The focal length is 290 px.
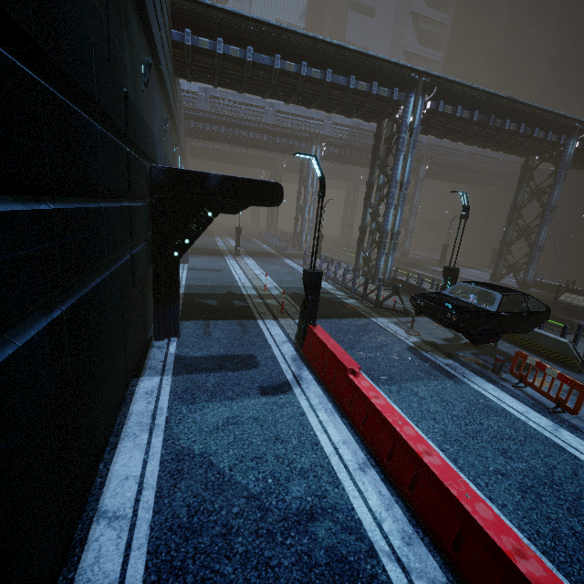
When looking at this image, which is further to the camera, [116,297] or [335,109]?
[335,109]

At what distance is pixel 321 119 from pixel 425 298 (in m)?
26.0

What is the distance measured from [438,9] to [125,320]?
259 feet

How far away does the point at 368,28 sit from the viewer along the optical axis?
5162cm

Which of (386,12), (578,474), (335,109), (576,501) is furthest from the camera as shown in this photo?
(386,12)

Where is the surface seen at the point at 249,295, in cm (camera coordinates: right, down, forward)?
(-210, 16, 1442)

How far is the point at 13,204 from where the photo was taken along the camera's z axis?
200 cm

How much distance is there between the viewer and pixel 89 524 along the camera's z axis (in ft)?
12.4

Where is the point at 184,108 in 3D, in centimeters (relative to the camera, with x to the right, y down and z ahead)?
(-945, -1620, 2573)

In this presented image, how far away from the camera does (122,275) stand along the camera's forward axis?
493 cm

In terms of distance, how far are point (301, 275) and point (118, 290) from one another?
53.1 ft

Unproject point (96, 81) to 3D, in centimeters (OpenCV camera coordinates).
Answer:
(-235, -252, 350)

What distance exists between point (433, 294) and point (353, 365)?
17.8 feet

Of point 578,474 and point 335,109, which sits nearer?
point 578,474

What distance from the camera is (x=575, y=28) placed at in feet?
134

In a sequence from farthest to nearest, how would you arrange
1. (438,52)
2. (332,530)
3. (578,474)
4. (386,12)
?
1. (438,52)
2. (386,12)
3. (578,474)
4. (332,530)

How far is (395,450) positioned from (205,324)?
745 centimetres

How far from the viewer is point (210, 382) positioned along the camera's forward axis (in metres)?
7.02

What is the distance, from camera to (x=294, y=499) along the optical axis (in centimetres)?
438

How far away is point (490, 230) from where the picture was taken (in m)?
39.8

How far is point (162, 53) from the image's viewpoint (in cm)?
998

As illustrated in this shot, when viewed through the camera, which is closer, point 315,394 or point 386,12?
point 315,394

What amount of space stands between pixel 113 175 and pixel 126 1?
4361 millimetres
